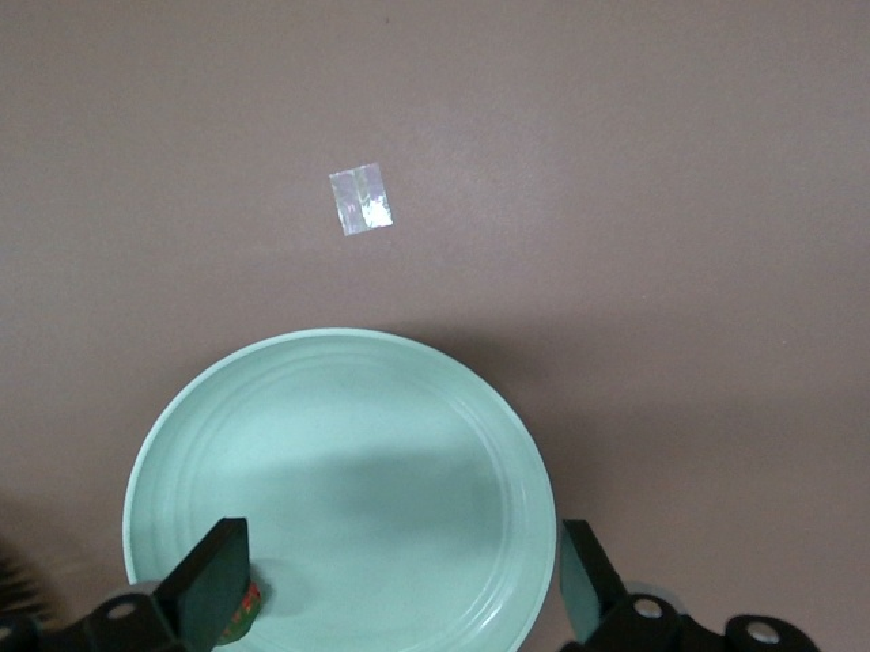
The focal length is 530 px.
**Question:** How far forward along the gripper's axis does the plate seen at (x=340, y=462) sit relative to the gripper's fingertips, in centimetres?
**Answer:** 9.3 cm

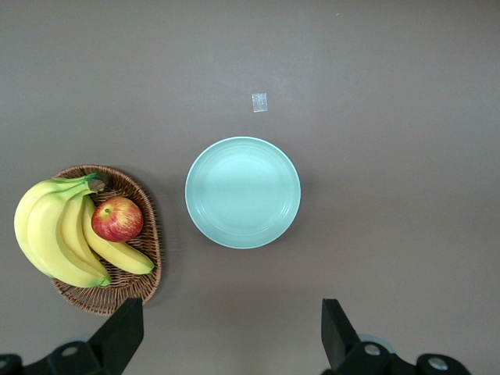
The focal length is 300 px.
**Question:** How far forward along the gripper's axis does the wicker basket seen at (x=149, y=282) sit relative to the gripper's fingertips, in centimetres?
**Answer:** 37.9 cm

